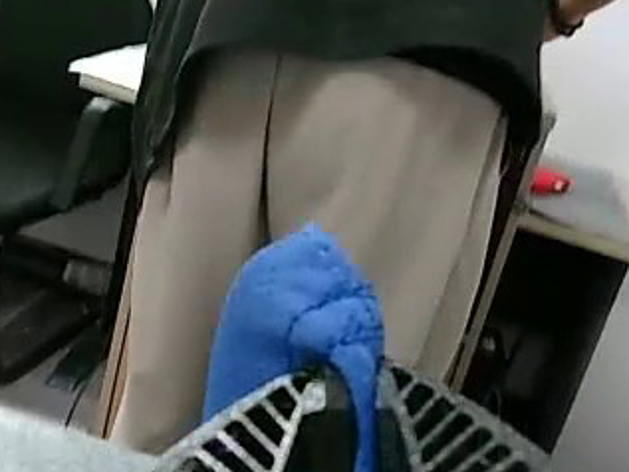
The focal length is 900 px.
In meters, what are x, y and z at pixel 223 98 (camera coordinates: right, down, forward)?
(-0.076, -0.115, 0.761)

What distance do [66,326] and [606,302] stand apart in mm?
1239

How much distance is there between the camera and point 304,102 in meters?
0.74

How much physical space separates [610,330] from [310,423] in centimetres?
151.4

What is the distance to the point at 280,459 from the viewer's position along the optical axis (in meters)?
0.11

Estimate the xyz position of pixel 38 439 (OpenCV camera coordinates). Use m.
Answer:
(-0.216, 0.160, 0.737)

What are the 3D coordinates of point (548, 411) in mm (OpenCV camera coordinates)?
(420, 316, 1598)

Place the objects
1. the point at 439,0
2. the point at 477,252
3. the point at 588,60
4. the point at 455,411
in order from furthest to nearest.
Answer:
1. the point at 588,60
2. the point at 477,252
3. the point at 439,0
4. the point at 455,411

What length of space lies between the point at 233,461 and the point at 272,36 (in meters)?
0.64

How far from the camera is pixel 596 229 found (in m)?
1.38

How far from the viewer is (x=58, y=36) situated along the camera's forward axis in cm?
208.9

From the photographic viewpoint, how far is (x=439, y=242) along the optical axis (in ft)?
2.59

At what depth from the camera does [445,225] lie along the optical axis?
78.6cm

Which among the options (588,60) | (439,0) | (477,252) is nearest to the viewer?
(439,0)

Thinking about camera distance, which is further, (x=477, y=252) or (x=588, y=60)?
(x=588, y=60)

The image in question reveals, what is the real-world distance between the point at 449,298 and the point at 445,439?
0.74 meters

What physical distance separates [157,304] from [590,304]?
2.935ft

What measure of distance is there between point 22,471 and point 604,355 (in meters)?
1.11

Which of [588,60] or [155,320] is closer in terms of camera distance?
[155,320]

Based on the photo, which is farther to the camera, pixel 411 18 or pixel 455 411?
pixel 411 18

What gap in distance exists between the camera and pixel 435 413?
112 millimetres

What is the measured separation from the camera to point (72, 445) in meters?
0.74

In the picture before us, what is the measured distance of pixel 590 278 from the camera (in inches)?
59.12
